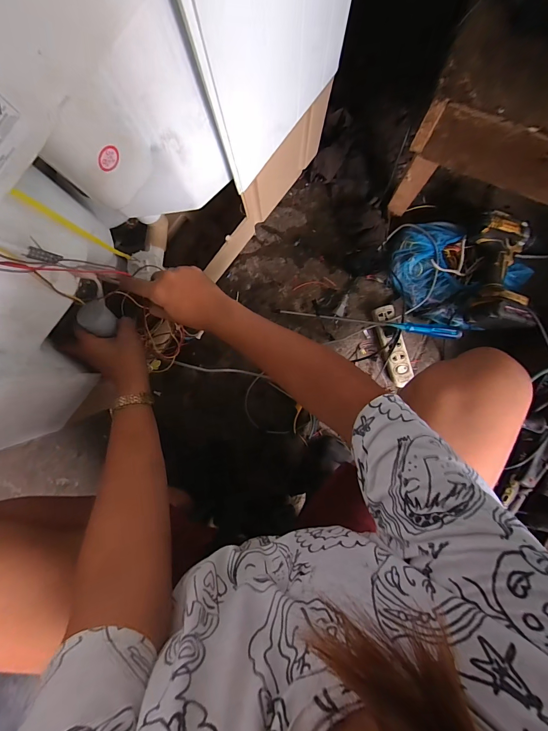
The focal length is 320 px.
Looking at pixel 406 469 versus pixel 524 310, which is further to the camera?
pixel 524 310

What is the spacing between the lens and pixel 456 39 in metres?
0.38

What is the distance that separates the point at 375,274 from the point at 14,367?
2.163 feet

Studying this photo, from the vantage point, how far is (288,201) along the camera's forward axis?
719mm

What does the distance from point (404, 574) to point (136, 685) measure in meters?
0.20

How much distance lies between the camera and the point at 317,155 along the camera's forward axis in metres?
0.64

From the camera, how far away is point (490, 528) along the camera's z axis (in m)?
0.22

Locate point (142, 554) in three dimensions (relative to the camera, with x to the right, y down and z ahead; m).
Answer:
(-0.127, 0.182, 0.307)

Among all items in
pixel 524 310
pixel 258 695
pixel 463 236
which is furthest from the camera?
pixel 463 236

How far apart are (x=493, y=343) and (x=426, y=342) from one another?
124 millimetres

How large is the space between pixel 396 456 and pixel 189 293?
30.3 cm

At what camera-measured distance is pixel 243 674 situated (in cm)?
21.2

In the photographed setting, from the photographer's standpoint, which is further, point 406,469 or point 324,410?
point 324,410

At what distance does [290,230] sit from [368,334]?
0.29 meters

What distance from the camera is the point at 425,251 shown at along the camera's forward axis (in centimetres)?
65.8

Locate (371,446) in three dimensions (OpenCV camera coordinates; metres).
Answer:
(0.094, 0.078, 0.308)

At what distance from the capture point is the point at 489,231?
1.964 ft

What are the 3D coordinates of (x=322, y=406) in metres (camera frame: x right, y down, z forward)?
(0.054, 0.046, 0.359)

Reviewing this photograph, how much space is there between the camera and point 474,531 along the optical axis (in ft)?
0.73

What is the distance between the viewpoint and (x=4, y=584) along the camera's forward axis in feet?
1.14

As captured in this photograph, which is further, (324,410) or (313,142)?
(313,142)

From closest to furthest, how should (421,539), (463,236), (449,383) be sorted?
(421,539), (449,383), (463,236)

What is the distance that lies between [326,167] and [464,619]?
0.74 metres
